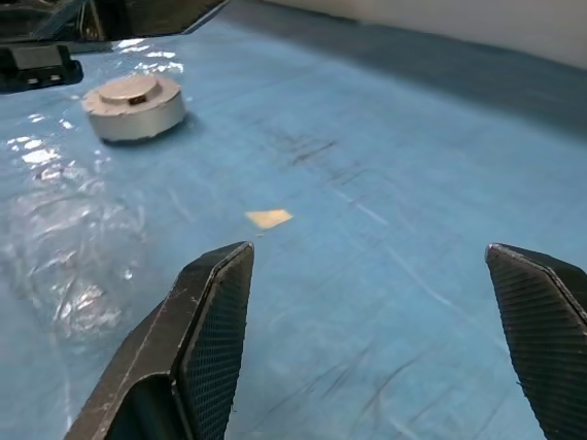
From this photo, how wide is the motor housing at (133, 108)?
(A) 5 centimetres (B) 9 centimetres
(B)
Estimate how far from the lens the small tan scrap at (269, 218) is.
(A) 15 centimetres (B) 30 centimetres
(B)
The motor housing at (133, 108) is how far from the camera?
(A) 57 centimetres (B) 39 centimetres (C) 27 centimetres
(B)
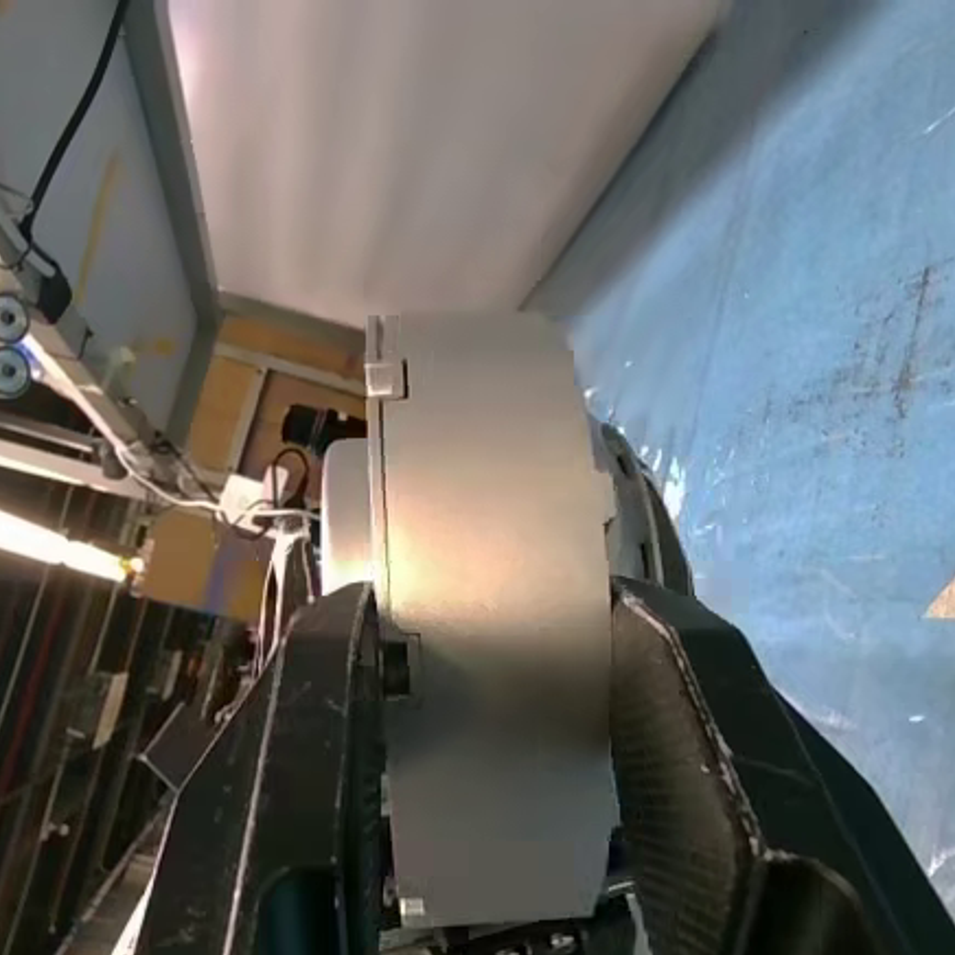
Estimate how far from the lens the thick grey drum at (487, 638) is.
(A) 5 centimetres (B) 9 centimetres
(B)
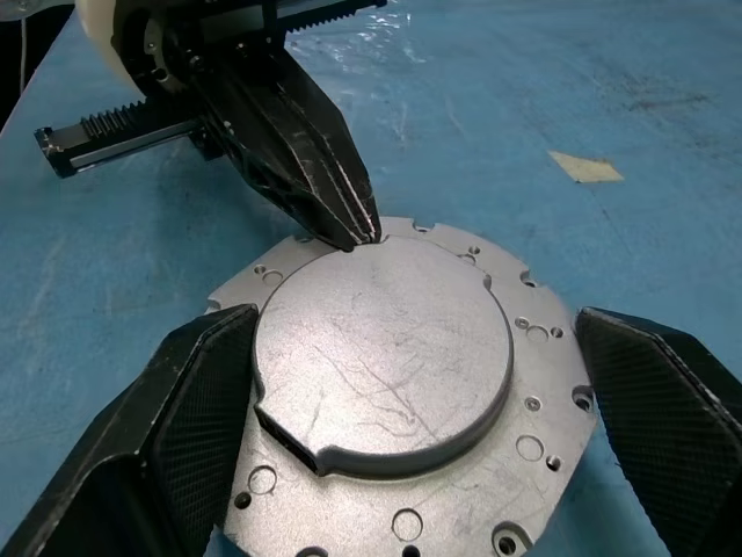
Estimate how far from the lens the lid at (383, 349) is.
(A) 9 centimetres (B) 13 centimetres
(A)
